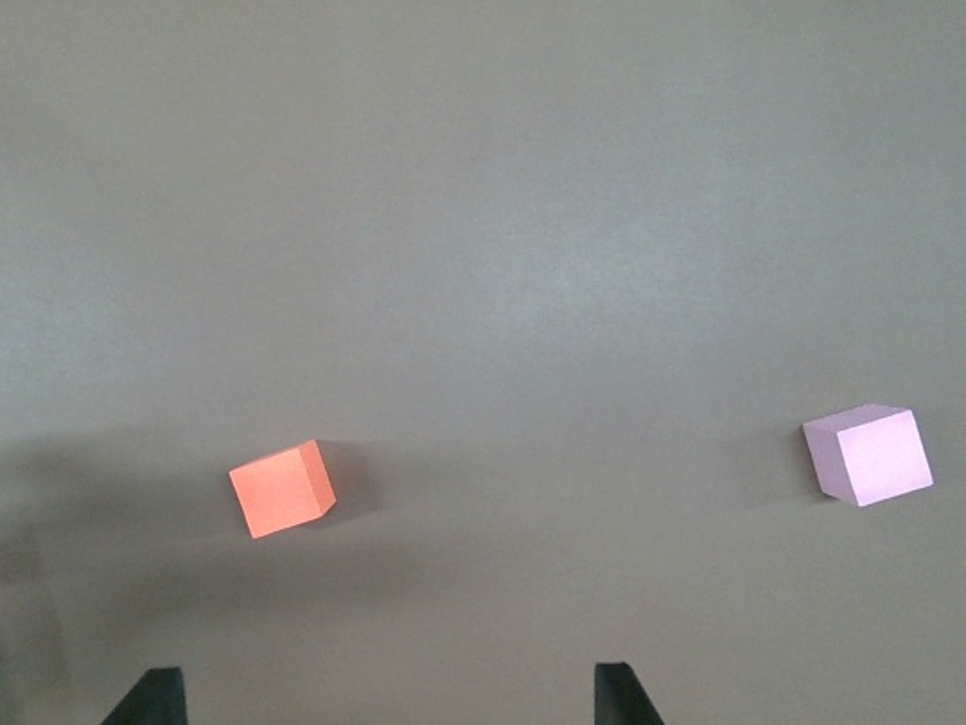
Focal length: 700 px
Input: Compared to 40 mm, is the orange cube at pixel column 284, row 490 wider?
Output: Yes
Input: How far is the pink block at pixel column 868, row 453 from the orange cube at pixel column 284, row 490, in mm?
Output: Around 455 mm, point to point.
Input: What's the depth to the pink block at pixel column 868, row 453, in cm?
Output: It's roughly 52.8 cm from the lens.
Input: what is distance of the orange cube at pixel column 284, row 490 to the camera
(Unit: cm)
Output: Approximately 56.1 cm.
